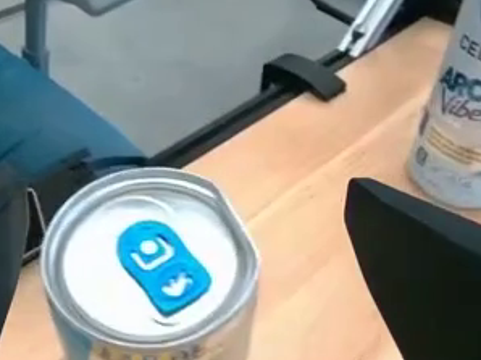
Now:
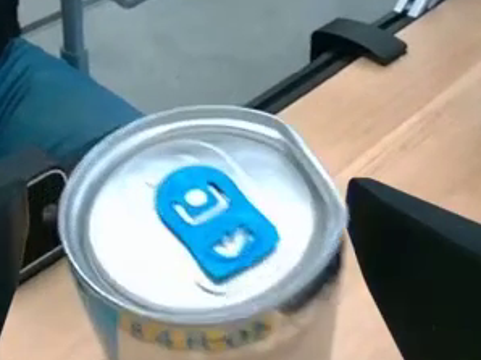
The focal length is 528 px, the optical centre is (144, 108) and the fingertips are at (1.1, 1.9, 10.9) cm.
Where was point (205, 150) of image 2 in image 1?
[157, 207]
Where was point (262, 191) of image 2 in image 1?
[199, 242]
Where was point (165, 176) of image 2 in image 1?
[125, 228]
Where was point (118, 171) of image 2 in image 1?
[87, 219]
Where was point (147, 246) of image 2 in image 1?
[112, 284]
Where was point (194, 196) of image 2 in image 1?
[147, 246]
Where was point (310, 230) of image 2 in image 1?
[234, 275]
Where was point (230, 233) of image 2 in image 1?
[174, 276]
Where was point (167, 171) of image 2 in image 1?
[126, 224]
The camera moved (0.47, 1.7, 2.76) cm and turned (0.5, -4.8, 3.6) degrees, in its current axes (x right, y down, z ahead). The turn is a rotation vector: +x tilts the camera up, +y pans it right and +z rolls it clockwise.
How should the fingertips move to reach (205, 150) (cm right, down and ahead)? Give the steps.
Match in image 1: (157, 207)
Lens distortion: small
With the camera's turn undone = (157, 207) rotated by (-0.5, 4.8, -3.6) degrees = (208, 210)
Shift in y = 210 - 150 = 60 px
Pixels from centre = 210 - 108 = 102 px
Depth = (focal length * move down - pixels from centre * move ahead) / shift = (528 * 1.7 - 102 * 2.76) / 60 = (897.6 - 281.52) / 60 = 616.08 / 60 = 10.3 cm
Right of the camera = (x - centre x) * depth / focal length = (205 - 144) * 10.3 / 528 = 1.2 cm
Down from the camera = (y - centre y) * depth / focal length = (150 - 108) * 10.3 / 528 = 0.8 cm
Offset = (right, down, depth) - fingertips = (1.2, 0.8, 10.3) - (1.1, 1.9, 10.9) = (0.1, -1.1, -0.6) cm
Would closing now pinch that exact spot? maybe
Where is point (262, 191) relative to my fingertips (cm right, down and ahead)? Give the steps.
Match in image 1: (199, 242)
Lens distortion: small
With the camera's turn undone = (199, 242) rotated by (-0.5, 4.8, -3.6) degrees = (253, 244)
Shift in y = 244 - 191 = 53 px
Pixels from centre = 244 - 108 = 136 px
Depth = (focal length * move down - pixels from centre * move ahead) / shift = (528 * 1.7 - 136 * 2.76) / 53 = (897.6 - 375.36) / 53 = 522.24 / 53 = 9.9 cm
Right of the camera = (x - centre x) * depth / focal length = (262 - 144) * 9.9 / 528 = 2.2 cm
Down from the camera = (y - centre y) * depth / focal length = (191 - 108) * 9.9 / 528 = 1.6 cm
Offset = (right, down, depth) - fingertips = (2.2, 1.6, 9.9) - (1.1, 1.9, 10.9) = (1.1, -0.3, -1.0) cm
Would closing now pinch that exact spot? yes
